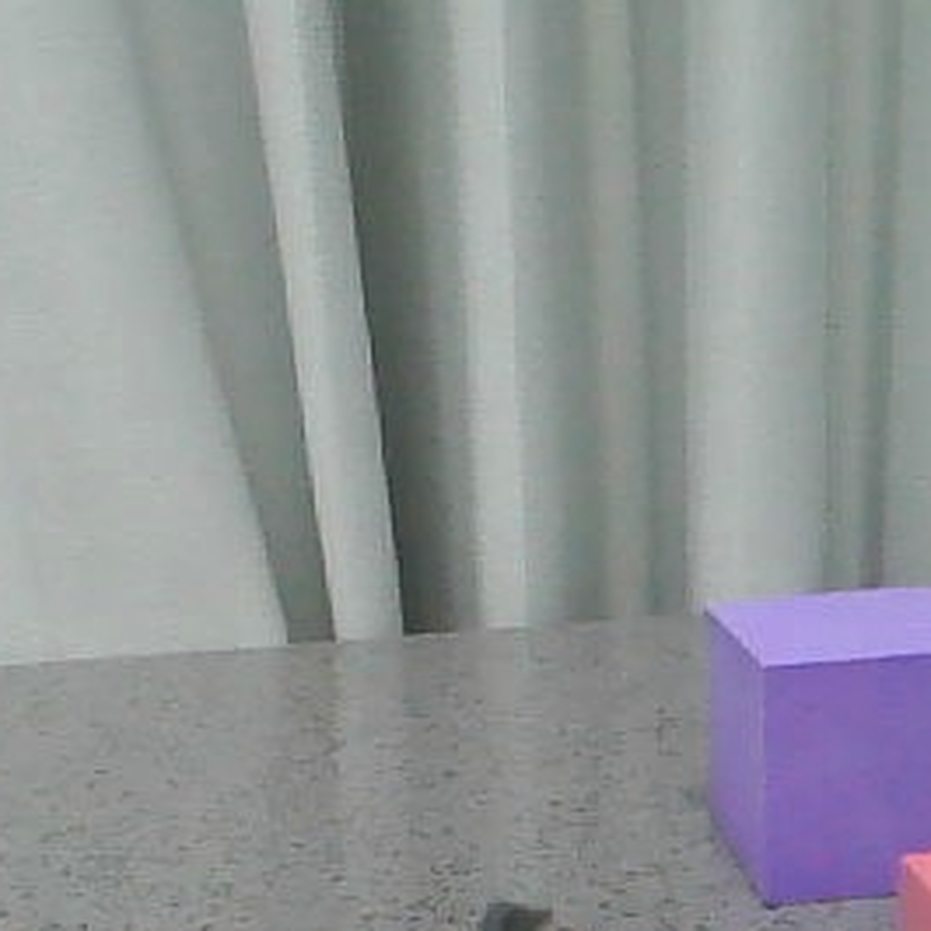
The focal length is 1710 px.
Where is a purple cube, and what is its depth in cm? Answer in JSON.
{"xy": [866, 712], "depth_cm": 39.5}
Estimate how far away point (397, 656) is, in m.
0.637
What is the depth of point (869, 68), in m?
0.654
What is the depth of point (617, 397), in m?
0.682
